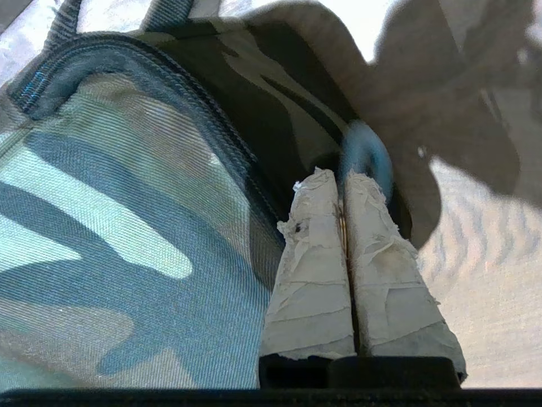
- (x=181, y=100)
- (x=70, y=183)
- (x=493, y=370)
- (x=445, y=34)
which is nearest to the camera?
(x=181, y=100)

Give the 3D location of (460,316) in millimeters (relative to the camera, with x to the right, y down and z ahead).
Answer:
(179, 107, 326)

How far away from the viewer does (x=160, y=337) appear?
0.19m

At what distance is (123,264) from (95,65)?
89mm

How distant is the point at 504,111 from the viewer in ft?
0.80

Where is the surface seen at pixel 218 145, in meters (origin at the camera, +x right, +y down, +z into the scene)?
(-0.017, -0.020, 0.127)

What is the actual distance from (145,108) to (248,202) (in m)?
0.05

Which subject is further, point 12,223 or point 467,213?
point 467,213

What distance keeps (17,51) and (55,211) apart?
0.25 meters

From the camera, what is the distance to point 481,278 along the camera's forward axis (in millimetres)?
302

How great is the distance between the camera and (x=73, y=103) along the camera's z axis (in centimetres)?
14.5

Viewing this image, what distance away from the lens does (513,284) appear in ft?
0.97

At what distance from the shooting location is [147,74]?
12.6 cm

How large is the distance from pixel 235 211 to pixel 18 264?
120 millimetres

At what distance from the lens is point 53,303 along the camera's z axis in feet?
0.64

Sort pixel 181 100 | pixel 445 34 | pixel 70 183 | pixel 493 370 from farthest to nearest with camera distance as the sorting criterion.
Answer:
pixel 493 370 → pixel 445 34 → pixel 70 183 → pixel 181 100

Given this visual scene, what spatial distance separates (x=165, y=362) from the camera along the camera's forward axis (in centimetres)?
19.5

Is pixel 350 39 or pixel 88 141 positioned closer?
pixel 88 141

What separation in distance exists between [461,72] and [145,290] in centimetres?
24.3

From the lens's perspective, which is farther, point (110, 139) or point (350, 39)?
point (350, 39)

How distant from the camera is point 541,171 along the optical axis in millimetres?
251

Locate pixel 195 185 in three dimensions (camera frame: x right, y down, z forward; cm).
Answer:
(-2.8, -0.7, 14.2)

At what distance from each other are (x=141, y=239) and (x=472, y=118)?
0.770 feet
